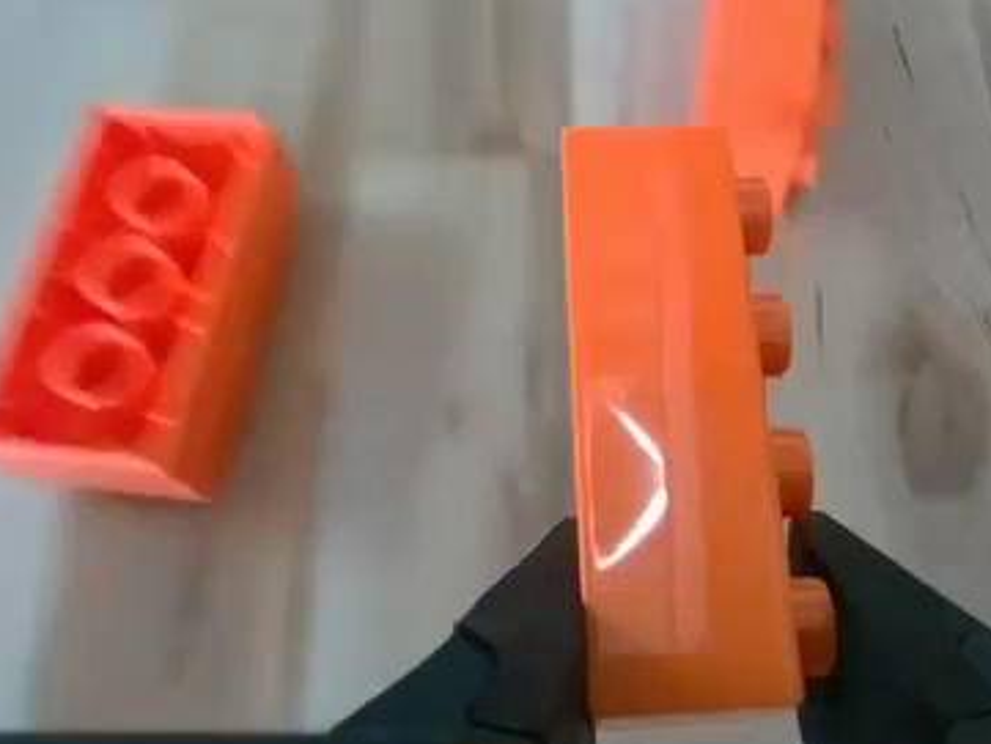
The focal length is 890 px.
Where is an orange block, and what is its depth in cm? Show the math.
Pixel: (108, 399)
Endpoints: (80, 488), (208, 114)
Apparent size = sqrt((208 - 80)^2 + (488 - 114)^2) = 395 px
Real size ≈ 6.7 cm
Distance from the camera = focal length * real size / apparent size = 890 * 6.7 / 395 = 15.1 cm
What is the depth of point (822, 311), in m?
0.17
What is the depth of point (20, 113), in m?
0.18
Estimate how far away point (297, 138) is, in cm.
18.3
